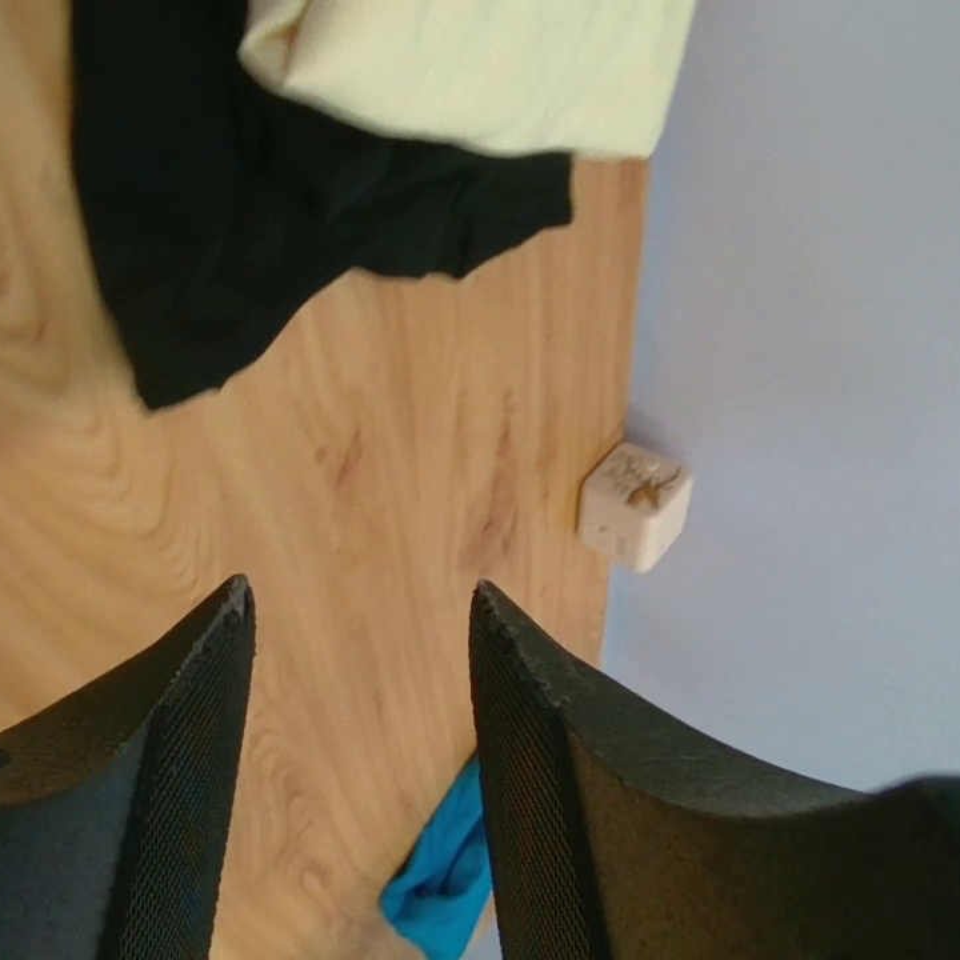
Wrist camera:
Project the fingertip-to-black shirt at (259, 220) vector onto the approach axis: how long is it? Approx. 0.123 meters.
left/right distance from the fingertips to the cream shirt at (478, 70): Right 0.030 meters.
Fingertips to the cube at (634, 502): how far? Approx. 0.441 meters.
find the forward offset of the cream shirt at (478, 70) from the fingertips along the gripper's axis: Approx. 0.150 meters.
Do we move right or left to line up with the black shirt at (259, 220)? Left.
